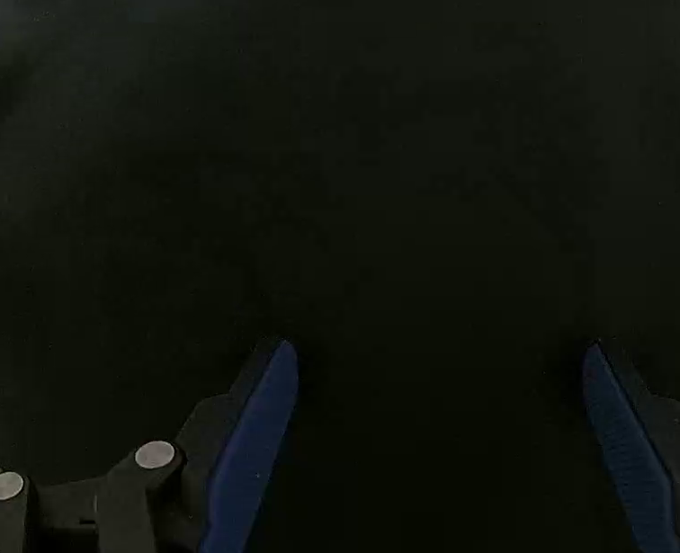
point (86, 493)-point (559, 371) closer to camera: Point (86, 493).
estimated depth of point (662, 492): 2.7in.
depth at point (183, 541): 2.7in.
